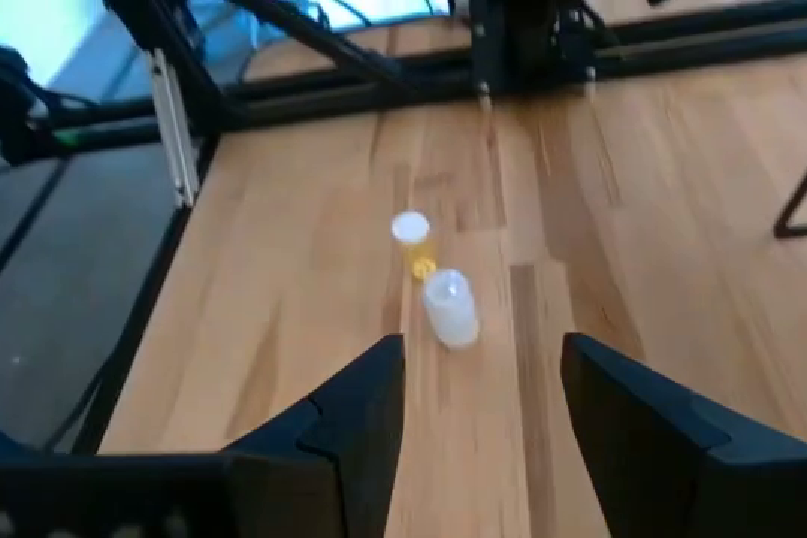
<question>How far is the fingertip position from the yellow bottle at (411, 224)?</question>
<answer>Around 254 millimeters to the yellow bottle at (411, 224).</answer>
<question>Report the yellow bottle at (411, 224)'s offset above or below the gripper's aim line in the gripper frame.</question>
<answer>You'd move 39 millimeters down.</answer>
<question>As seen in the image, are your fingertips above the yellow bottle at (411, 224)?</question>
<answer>No.</answer>
